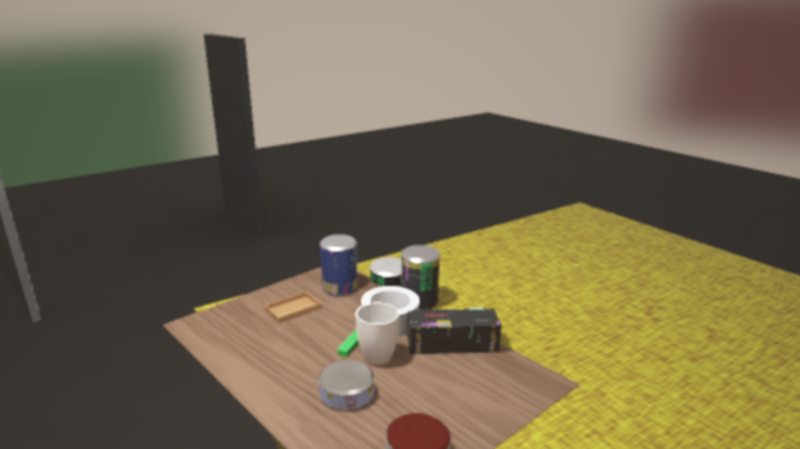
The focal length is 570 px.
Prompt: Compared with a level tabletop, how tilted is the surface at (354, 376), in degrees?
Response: About 0 deg.

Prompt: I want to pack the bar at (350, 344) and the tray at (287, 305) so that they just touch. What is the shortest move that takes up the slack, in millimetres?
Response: About 115 mm.

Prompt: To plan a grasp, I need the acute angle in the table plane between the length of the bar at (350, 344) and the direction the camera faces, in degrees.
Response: About 23 deg.

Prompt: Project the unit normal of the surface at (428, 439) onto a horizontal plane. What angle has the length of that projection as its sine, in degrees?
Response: About 0 deg.

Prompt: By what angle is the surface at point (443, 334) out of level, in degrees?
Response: About 88 deg.

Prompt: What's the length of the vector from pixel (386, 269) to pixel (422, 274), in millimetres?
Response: About 140 mm.

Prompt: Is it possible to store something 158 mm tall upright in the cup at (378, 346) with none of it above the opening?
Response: No.

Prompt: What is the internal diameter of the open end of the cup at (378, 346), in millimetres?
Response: About 66 mm.

